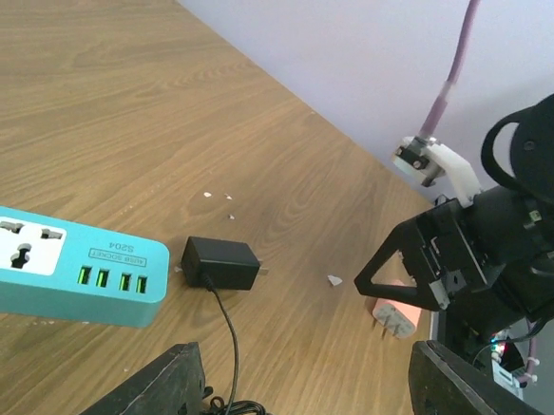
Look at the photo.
(1) Which half, bottom or top, does the teal power strip seen at (64, 270) occupy after the frame is given a three-quarter turn anticlockwise? Answer in JSON.
Solution: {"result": "top"}
(2) One person says the plug seen at (226, 263) is left of the teal power strip seen at (64, 270) in the camera view; another says right. Which word did the correct person use: right or left? Answer in JSON.
Solution: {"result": "right"}
